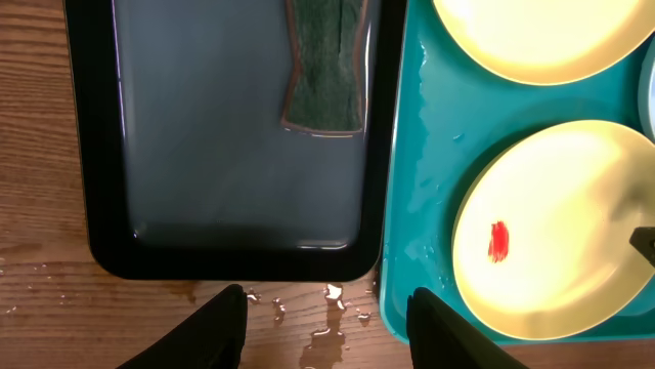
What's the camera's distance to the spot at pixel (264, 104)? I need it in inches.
Depth: 9.0 in.

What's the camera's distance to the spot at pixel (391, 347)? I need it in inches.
Depth: 11.8 in.

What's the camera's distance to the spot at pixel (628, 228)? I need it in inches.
Depth: 11.1 in.

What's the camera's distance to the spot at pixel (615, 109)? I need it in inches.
Depth: 10.2 in.

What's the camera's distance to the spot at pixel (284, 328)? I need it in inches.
Depth: 11.2 in.

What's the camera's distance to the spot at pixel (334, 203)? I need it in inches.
Depth: 10.0 in.

